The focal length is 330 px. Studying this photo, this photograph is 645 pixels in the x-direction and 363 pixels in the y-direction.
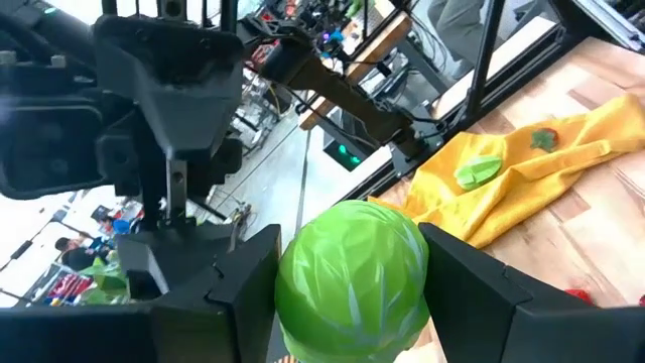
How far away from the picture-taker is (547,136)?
492 mm

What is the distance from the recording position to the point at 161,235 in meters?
0.157

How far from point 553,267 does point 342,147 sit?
1.970 meters

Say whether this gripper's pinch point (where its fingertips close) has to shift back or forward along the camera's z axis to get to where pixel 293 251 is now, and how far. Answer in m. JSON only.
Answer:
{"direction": "back", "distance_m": 0.020}

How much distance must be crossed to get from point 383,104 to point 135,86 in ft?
1.797

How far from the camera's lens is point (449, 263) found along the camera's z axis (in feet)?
0.272

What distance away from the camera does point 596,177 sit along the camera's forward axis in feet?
1.390

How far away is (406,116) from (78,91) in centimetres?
61.3

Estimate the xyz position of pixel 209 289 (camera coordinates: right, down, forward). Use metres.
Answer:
(-0.022, 0.020, 0.063)

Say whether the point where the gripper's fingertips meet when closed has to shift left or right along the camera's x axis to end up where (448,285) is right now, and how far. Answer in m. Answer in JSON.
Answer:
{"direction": "right", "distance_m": 0.022}

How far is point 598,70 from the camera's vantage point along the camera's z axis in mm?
519

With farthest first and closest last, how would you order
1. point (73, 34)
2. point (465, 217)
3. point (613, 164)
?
point (465, 217), point (613, 164), point (73, 34)

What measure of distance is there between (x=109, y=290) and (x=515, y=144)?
1.902ft

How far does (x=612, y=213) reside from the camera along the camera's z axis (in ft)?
1.268

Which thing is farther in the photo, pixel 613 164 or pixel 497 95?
pixel 497 95

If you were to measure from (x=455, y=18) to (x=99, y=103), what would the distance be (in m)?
2.198

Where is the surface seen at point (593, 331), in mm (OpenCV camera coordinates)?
(37, 20, 45)

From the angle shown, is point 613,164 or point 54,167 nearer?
point 54,167

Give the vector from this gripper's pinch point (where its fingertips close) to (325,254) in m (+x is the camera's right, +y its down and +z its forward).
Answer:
(-0.010, -0.001, -0.027)

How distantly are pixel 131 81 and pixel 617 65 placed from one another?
65.4 cm

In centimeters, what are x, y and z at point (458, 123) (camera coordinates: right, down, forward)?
(27.9, -12.7, 68.2)

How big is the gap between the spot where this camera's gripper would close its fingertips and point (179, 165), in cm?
9.9

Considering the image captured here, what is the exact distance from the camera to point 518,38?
72.7 cm

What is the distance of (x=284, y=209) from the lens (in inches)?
141.77

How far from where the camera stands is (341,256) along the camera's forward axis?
0.082 metres

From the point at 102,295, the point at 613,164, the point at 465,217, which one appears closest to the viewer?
the point at 102,295
